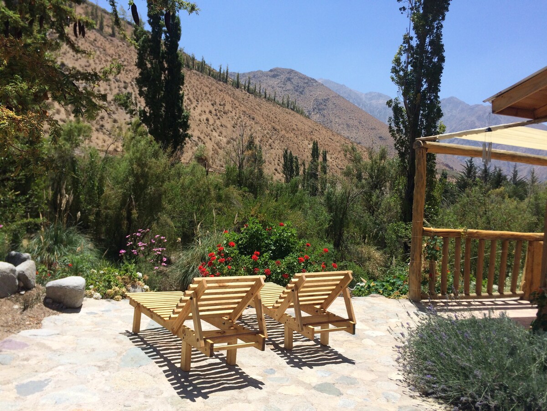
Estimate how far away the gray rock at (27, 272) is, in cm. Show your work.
Edges: (27, 260), (27, 289)
Physical size ≈ 36.4 cm
Size in pixels = 289 − 260 = 29 px
Focal length ≈ 440 px
Distance from the camera = focal length × physical size / size in pixels = 440 × 36.4 / 29 = 552.3 cm
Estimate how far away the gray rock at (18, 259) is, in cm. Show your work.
Edges: (6, 256), (31, 259)
Physical size ≈ 33.5 cm
Size in pixels = √((31 − 6)² + (259 − 256)²) = 25 px
Distance from the camera = focal length × physical size / size in pixels = 440 × 33.5 / 25 = 589.6 cm
